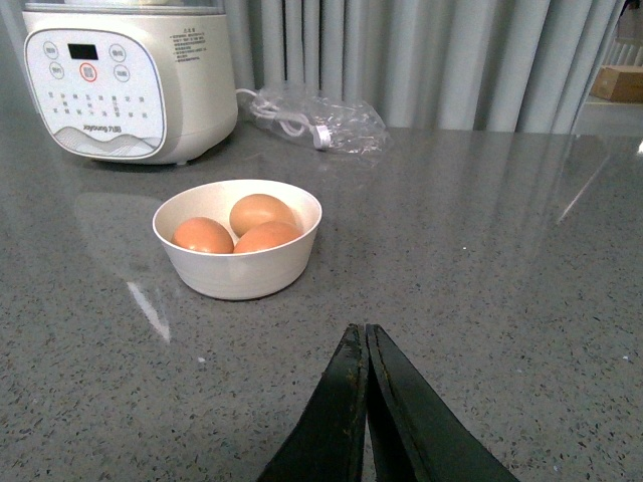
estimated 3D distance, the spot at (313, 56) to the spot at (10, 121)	51.1cm
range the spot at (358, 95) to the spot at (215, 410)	58.2cm
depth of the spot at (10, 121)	65.4cm
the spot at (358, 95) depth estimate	66.5cm
